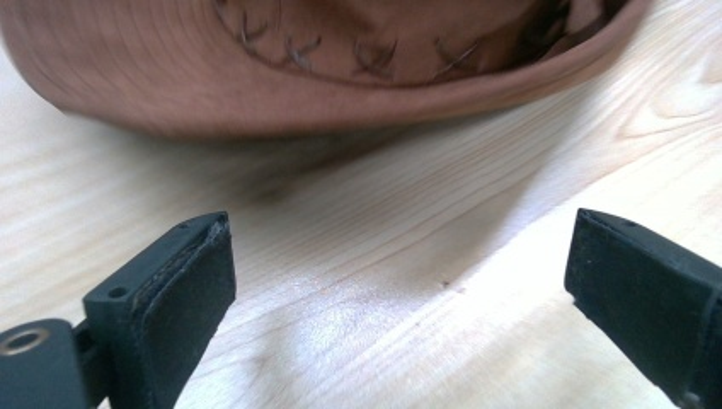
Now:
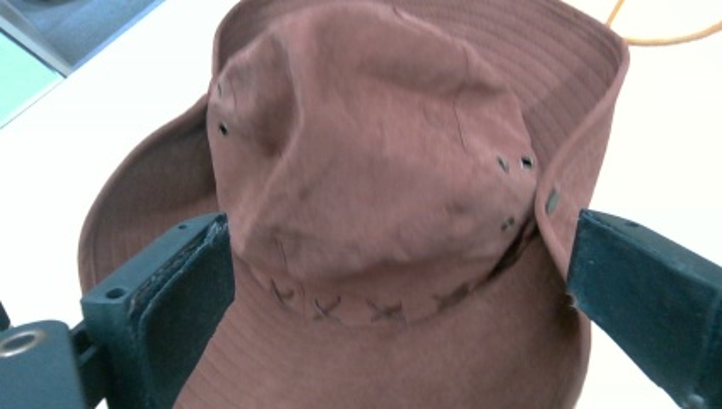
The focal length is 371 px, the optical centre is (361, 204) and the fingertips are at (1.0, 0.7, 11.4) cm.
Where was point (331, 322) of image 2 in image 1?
[299, 69]
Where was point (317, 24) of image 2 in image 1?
out of view
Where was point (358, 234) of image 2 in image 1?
out of view
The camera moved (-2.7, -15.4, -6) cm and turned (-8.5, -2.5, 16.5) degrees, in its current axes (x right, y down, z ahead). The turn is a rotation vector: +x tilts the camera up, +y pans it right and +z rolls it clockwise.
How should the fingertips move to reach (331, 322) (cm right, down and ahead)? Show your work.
Same point in image 1: (299, 69)
Lens distortion: small
Corrected for the turn = (299, 69) rotated by (8.5, 2.5, -16.5) degrees = (266, 28)
Disparity in y = 28 − 322 = -294 px
Pixels from centre = 28 − 204 = -176 px
Depth = (focal length × move down − pixels from centre × move ahead) / disparity = (371 × (-15.4) − (-176) × (-6)) / (-294) = (-5713.4 − 1056) / (-294) = -6769.4 / (-294) = 23.0 cm
Right of the camera = (x − centre x) × depth / focal length = (331 − 361) × 23.0 / 371 = -1.9 cm
Down from the camera = (y − centre y) × depth / focal length = (322 − 204) × 23.0 / 371 = 7.3 cm
From the fingertips = (right, down, depth) − fingertips = (-1.9, 7.3, 23.0) − (1.0, 0.7, 11.4) = (-2.9, 6.6, 11.6) cm
Would the fingertips close on that exact spot? no
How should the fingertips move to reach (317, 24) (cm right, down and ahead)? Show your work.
Same point in image 1: out of view, so can't triangulate
Estimated depth ≈ 16.2 cm
Right of the camera = (x − centre x) × depth / focal length = (317 − 361) × 16.2 / 371 = -1.9 cm
Down from the camera = (y − centre y) × depth / focal length = (24 − 204) × 16.2 / 371 = -7.9 cm
From the fingertips = (right, down, depth) − fingertips = (-1.9, -7.9, 16.2) − (1.0, 0.7, 11.4) = (-2.9, -8.6, 4.8) cm
Would the fingertips close on that exact spot? no
